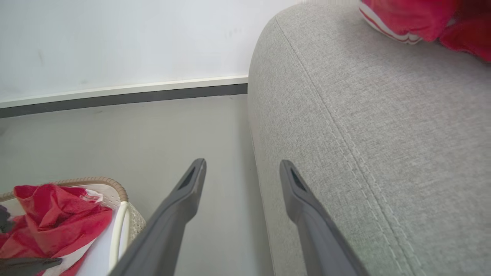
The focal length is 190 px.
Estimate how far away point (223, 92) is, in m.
0.655
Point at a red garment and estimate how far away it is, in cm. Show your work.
Pixel: (63, 221)
Edges: (55, 185), (56, 257)
Span in the image = √((56 − 55)² + (257 − 185)²) = 72 px
Physical span ≈ 11.8 cm
Depth = focal length × physical span ÷ span in the image = 190 × 11.8 ÷ 72 = 31.1 cm
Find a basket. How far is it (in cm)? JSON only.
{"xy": [123, 230], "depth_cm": 27.7}
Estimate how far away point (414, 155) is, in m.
0.104
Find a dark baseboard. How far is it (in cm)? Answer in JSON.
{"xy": [234, 89], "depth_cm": 65.0}
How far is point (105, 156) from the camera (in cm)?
51.9
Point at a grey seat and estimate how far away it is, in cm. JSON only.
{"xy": [370, 109], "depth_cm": 13.0}
